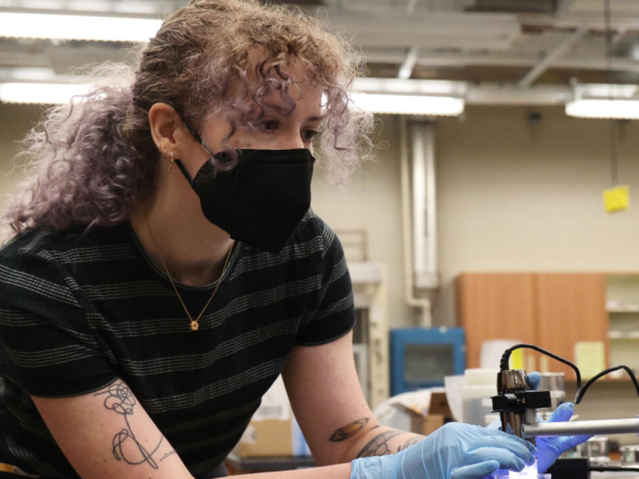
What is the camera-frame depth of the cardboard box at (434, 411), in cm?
178.7
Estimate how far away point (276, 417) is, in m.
2.830
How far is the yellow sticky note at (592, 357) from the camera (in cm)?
571.5
